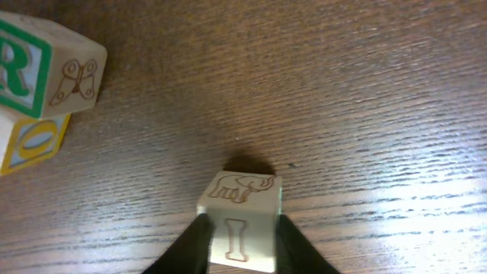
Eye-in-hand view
**Question:** If a robot misplaced the green-bordered cube at pixel (53, 60) onto the elephant-topped block at pixel (239, 202)'s location, which direction in the image fixes it, left or right?
**Answer:** left

**Question:** If the robot visits the elephant-topped block at pixel (239, 202) first and then the green-bordered cube at pixel (53, 60), which way does it travel between them, left or right?
**Answer:** left

